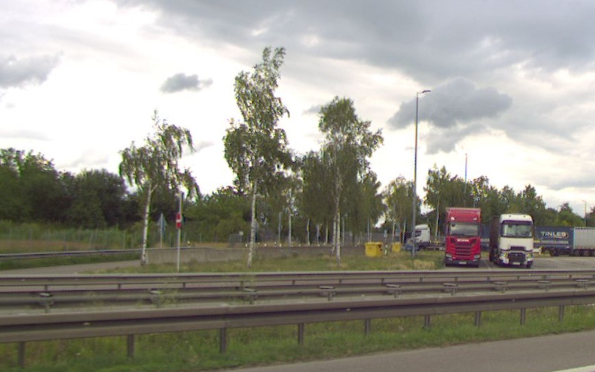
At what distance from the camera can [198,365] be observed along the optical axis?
920cm

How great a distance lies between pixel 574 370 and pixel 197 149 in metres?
29.3

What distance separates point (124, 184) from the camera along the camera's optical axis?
3707 cm

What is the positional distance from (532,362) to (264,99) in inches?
1184

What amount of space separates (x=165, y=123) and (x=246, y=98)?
5.22 m

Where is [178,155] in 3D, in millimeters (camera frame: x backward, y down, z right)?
(-36362, -1368, -5631)

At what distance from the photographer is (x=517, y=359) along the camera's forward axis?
31.8 ft

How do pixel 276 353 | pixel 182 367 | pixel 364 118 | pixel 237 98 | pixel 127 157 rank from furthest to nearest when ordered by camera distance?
pixel 364 118 > pixel 237 98 > pixel 127 157 > pixel 276 353 > pixel 182 367

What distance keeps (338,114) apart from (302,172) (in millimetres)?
3723

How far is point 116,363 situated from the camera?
9.07 metres

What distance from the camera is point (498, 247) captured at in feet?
185

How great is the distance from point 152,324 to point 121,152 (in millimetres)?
27034

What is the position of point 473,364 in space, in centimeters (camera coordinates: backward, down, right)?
(-926, 224, 230)

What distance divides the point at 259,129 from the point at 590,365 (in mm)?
30574

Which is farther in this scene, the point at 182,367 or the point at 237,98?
the point at 237,98

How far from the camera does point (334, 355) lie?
10156 millimetres

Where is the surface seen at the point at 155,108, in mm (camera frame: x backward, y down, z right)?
(-35848, -3444, -6556)

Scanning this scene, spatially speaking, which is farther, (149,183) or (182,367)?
(149,183)

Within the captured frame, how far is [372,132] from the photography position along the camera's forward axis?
4138cm

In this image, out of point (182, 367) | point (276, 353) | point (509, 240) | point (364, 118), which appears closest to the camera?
point (182, 367)

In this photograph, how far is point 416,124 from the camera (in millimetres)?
53065

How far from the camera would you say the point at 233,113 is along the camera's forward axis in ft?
127
